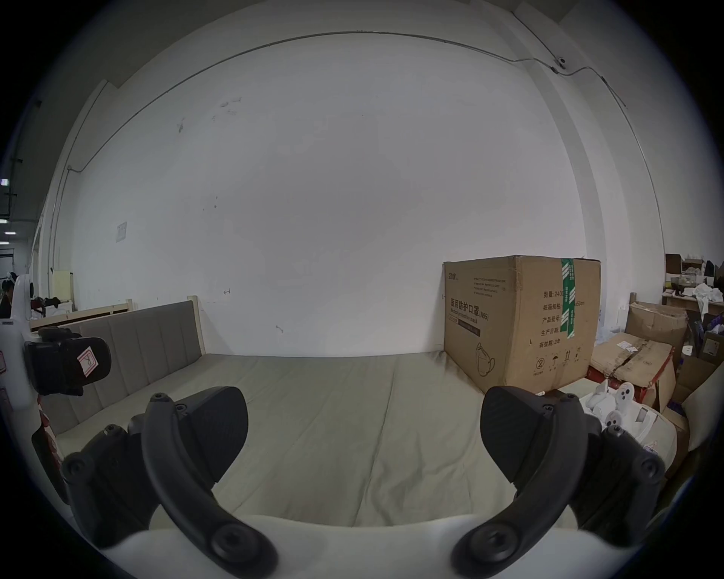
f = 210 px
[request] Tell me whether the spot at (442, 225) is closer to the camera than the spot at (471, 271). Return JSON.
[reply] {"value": false}
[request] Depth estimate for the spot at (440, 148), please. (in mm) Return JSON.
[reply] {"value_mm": 1061}
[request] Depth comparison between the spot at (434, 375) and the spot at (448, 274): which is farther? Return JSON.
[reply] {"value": "spot at (448, 274)"}
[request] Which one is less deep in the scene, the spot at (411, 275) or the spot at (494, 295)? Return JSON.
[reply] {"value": "spot at (494, 295)"}
